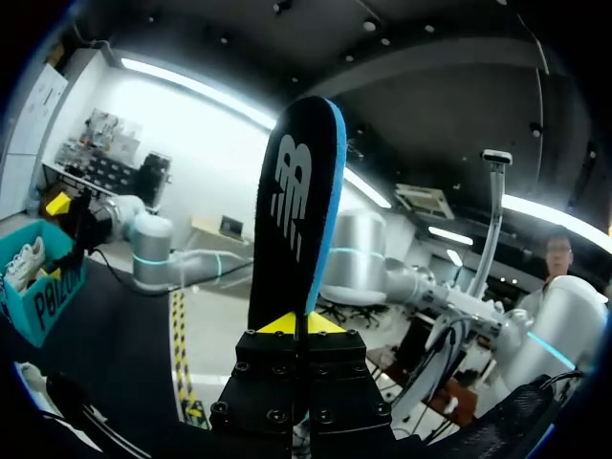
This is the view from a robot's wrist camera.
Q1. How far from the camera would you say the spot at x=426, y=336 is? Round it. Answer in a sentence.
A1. The spot at x=426, y=336 lies at roughly 0.8 metres from the camera.

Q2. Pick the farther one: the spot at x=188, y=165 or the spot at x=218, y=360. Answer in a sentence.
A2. Out of the spot at x=188, y=165 and the spot at x=218, y=360, the one further from the camera is the spot at x=188, y=165.

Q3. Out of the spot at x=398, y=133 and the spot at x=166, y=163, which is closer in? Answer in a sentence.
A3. Of the spot at x=166, y=163 and the spot at x=398, y=133, the one nearer the lens is the spot at x=166, y=163.

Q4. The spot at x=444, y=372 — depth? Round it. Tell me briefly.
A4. The camera depth at the spot at x=444, y=372 is 0.4 metres.

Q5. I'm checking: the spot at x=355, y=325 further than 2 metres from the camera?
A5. Yes

